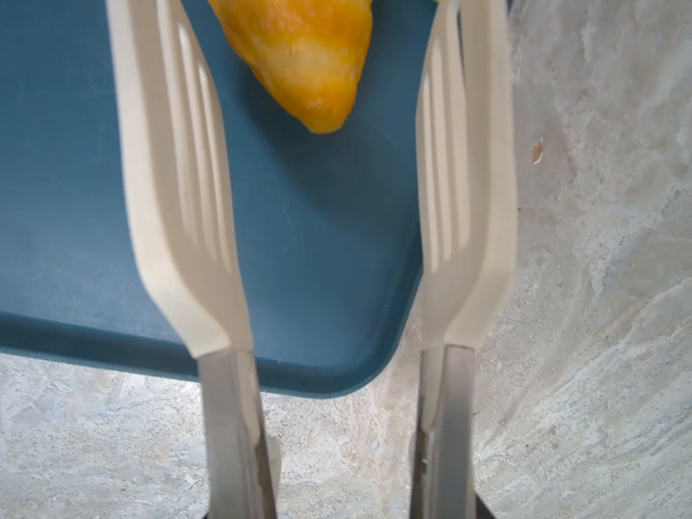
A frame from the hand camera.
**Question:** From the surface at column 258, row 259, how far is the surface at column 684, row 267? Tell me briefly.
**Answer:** 10.3 inches

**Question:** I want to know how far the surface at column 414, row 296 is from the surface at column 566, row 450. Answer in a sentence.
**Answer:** The distance is about 6.8 inches.

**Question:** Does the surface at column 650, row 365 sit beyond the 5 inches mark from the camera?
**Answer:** yes

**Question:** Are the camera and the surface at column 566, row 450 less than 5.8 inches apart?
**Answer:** no

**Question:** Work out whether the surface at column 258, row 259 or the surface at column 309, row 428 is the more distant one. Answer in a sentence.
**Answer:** That's the surface at column 309, row 428.

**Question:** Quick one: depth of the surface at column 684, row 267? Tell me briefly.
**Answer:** Somewhere near 8.2 inches.

